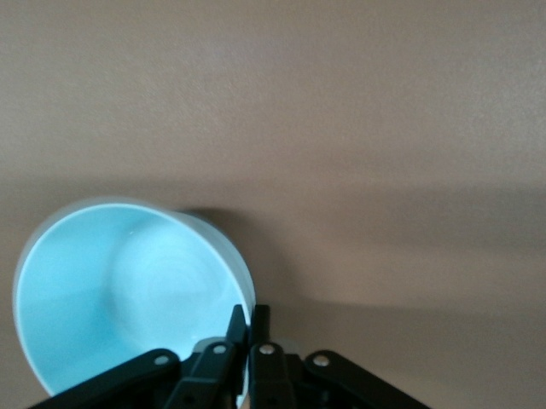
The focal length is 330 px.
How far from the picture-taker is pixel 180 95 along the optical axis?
17.2 cm

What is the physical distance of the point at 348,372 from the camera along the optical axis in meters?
0.104

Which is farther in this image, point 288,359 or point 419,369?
point 419,369

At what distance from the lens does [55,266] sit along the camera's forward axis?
0.168m

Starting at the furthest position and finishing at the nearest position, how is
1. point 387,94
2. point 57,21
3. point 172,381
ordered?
point 57,21 > point 387,94 > point 172,381

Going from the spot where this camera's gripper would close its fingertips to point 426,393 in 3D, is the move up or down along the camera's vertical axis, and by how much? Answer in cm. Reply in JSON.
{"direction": "down", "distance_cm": 4.2}

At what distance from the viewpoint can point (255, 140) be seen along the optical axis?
0.169 m

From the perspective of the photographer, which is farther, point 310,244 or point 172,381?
point 310,244

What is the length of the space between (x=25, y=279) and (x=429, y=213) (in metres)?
0.200

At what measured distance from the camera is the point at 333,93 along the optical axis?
159mm

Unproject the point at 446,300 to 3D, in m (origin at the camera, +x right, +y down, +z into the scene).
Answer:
(0.087, 0.048, 0.166)

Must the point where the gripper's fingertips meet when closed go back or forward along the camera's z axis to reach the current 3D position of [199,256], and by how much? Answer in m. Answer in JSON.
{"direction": "forward", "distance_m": 0.019}

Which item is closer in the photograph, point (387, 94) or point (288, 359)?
point (288, 359)

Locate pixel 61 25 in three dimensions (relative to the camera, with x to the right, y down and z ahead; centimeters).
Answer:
(-11.5, -9.8, 17.7)

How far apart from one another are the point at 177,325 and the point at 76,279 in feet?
0.199

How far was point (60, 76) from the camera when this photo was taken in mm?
182

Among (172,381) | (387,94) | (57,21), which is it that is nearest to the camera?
(172,381)

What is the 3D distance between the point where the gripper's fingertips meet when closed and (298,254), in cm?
4.2

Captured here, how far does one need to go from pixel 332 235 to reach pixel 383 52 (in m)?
0.091

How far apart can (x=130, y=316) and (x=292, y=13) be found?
0.187 metres

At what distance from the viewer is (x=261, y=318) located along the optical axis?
5.65 inches

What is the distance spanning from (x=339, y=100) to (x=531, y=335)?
150mm

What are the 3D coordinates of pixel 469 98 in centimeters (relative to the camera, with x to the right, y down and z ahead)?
(8.9, -4.9, 15.0)

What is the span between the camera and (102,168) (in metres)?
0.186

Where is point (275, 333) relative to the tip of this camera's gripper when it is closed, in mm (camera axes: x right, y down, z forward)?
(11, 12, 21)

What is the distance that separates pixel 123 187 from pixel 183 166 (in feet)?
0.128

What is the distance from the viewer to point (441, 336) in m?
0.170
